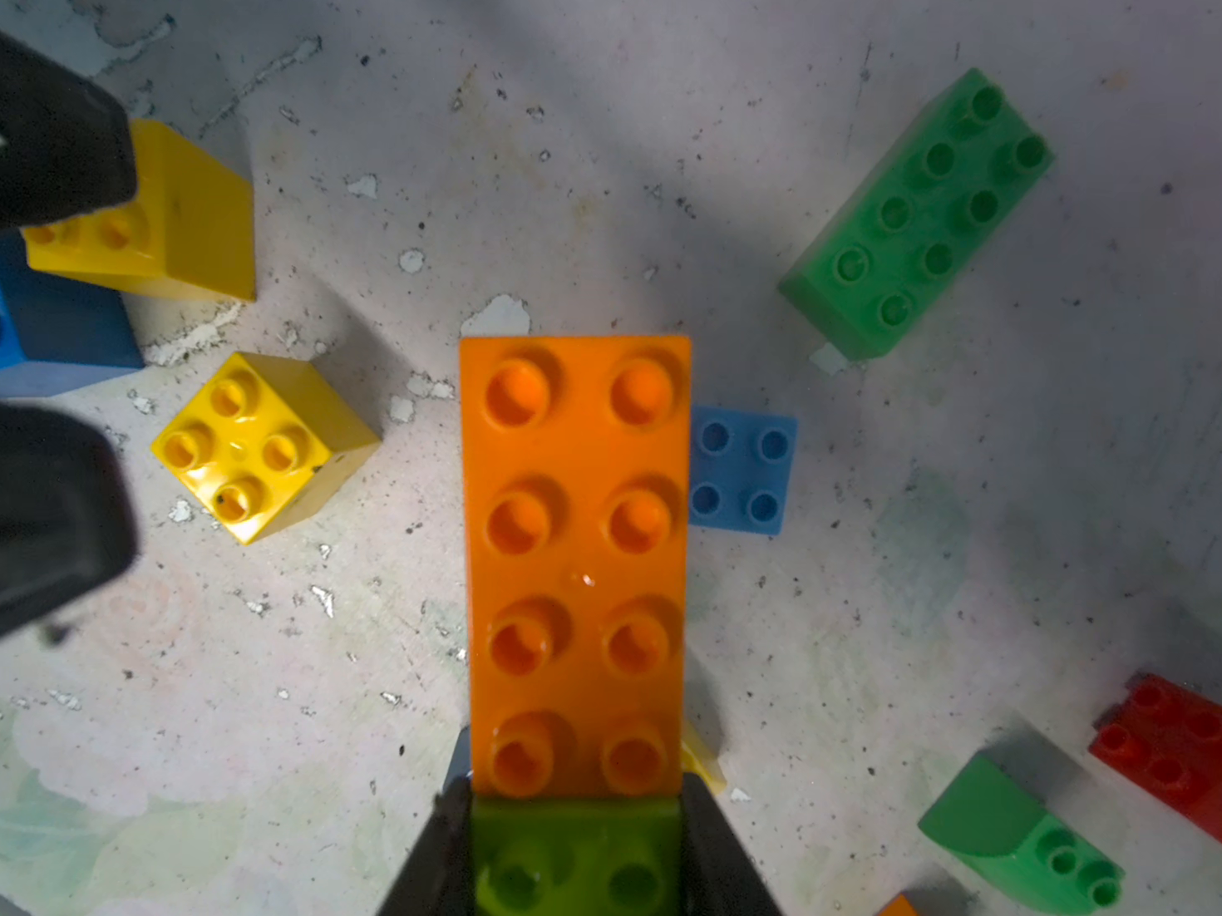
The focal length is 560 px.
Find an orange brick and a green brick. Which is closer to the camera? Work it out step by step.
Orange brick: at (574, 410), depth ≈ 7.1 cm
Green brick: at (967, 160), depth ≈ 14.6 cm
Depths: 7.1 < 14.6
Closer to the camera: orange brick
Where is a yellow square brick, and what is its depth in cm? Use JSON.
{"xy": [268, 441], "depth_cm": 13.3}
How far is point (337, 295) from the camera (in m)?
0.169
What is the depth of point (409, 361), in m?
0.172
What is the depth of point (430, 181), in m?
0.166
